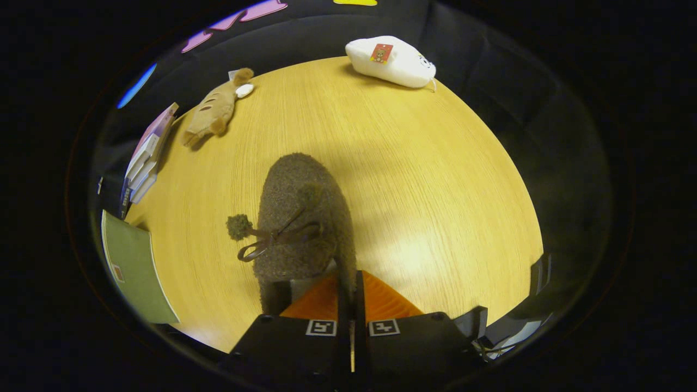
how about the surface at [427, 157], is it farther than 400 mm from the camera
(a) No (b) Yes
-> (a)
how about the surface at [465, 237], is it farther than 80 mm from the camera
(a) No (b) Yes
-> (b)
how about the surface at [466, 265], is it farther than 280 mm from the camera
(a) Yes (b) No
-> (b)
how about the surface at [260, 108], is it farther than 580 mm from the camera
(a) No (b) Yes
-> (a)
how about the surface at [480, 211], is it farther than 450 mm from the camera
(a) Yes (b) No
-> (b)
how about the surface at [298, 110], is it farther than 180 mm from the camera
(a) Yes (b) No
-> (a)
